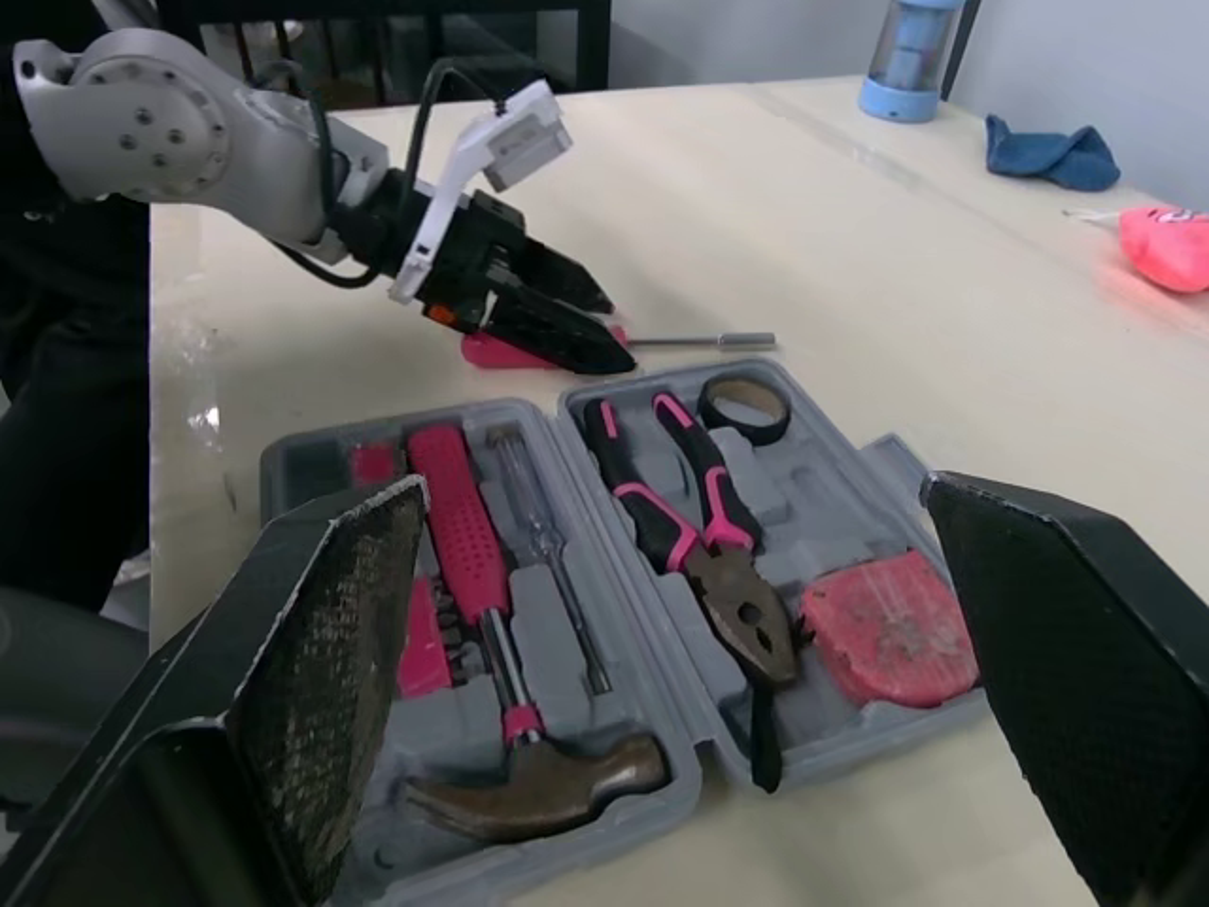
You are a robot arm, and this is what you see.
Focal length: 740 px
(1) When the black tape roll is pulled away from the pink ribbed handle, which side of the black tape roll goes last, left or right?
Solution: left
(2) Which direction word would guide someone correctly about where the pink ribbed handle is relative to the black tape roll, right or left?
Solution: left
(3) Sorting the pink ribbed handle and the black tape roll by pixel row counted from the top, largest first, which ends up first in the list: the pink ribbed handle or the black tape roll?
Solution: the pink ribbed handle
